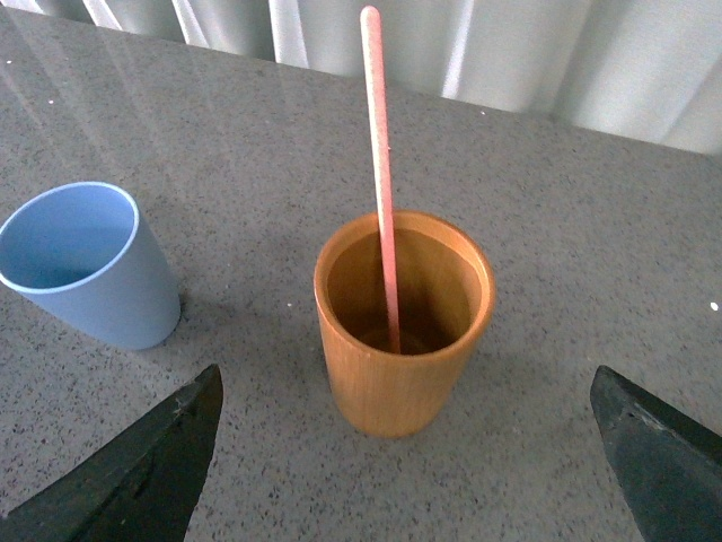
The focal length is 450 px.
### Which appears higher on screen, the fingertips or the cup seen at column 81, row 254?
The cup seen at column 81, row 254.

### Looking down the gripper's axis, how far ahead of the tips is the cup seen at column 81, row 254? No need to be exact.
Roughly 19 cm.

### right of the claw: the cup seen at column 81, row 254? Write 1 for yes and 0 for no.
0

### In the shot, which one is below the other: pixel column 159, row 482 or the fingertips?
Pixel column 159, row 482.

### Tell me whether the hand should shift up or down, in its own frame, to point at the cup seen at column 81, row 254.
Down.

